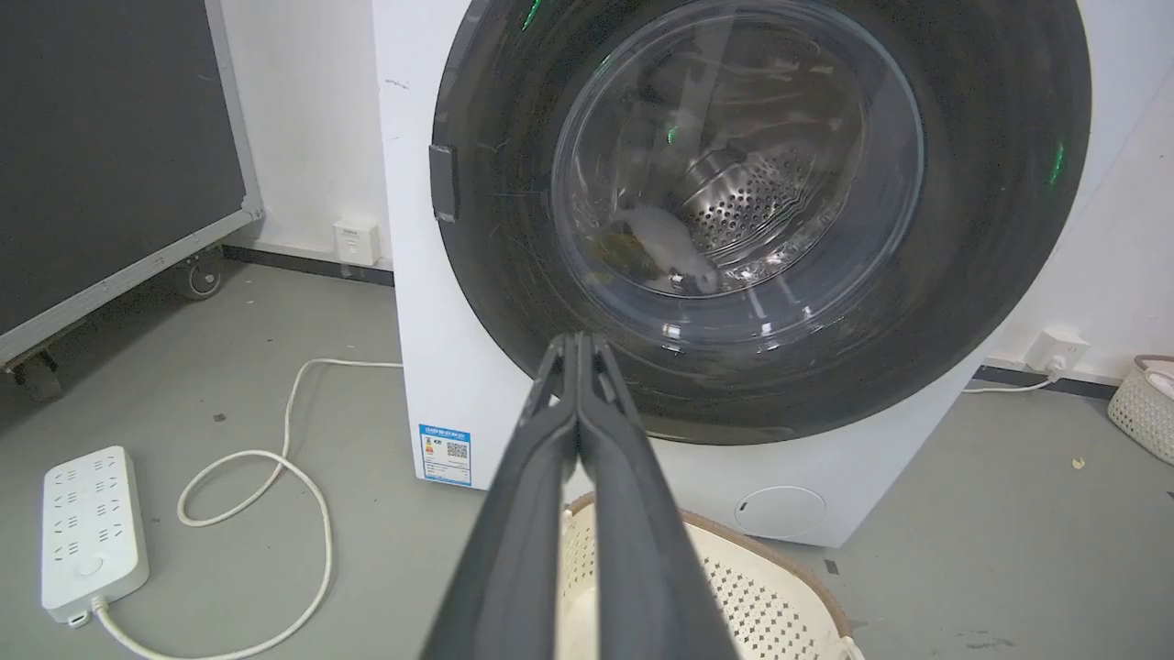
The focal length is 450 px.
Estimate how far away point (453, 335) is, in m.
0.496
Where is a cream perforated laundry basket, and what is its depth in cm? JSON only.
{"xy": [780, 608], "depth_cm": 47.3}
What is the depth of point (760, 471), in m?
0.549
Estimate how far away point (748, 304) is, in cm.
45.8
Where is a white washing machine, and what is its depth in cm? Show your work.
Position in the image: (752, 184)
Edges: (395, 273), (1037, 273)
Apparent size = 1037 − 395 = 642 px
Actual size ≈ 55.7 cm
Depth = focal length × actual size ÷ apparent size = 450 × 55.7 ÷ 642 = 39.0 cm
